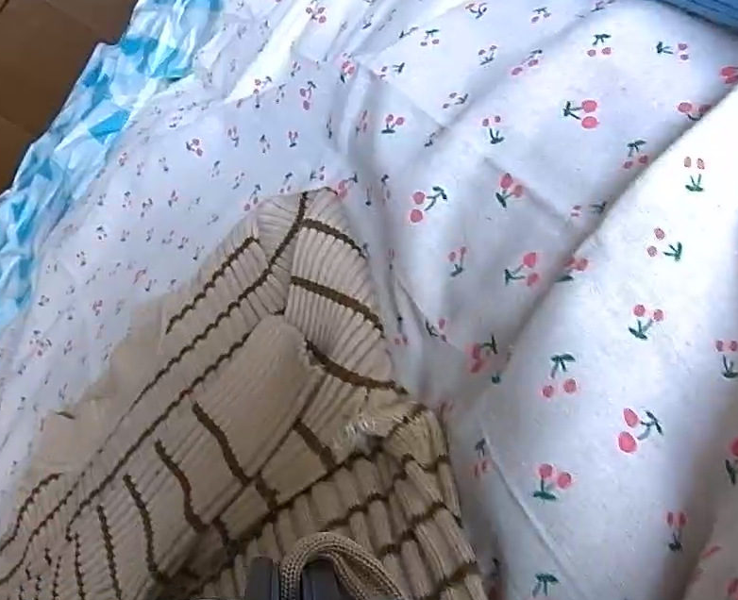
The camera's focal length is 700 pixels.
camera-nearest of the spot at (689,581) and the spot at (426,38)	spot at (689,581)
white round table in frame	no
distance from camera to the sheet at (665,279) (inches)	8.4
